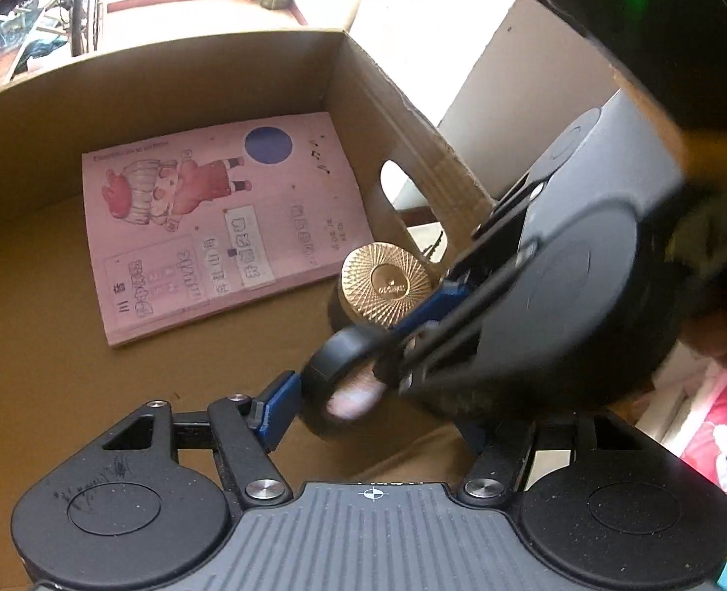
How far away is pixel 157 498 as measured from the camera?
0.177 feet

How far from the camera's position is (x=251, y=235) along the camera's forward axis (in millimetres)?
213

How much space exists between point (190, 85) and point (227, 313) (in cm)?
15.0

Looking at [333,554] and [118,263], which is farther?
[118,263]

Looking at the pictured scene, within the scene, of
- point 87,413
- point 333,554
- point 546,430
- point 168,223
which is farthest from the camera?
point 168,223

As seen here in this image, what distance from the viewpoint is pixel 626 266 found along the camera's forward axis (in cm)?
5.2

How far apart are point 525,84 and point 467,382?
701mm

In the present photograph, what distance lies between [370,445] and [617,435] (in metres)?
0.143

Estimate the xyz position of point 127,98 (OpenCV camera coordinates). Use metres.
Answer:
(-0.149, -0.123, 0.173)

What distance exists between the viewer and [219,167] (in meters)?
0.216

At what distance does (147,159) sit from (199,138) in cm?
3.9

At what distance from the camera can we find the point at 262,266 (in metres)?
0.212

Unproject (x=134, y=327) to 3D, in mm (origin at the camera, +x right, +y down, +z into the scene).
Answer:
(-126, 18, 176)

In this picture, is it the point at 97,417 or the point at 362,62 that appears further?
the point at 362,62

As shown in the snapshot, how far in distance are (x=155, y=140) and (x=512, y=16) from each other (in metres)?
0.568

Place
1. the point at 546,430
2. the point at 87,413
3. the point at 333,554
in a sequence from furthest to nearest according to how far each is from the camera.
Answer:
the point at 87,413 > the point at 546,430 > the point at 333,554

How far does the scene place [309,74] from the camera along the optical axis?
0.234m

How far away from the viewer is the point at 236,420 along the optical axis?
0.303 feet

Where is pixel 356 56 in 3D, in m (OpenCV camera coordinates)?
(-0.006, -0.174, 0.230)

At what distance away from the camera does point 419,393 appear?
11.1 cm

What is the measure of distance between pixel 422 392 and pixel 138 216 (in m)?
0.188

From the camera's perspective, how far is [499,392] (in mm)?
77

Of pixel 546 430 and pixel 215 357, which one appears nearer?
pixel 546 430
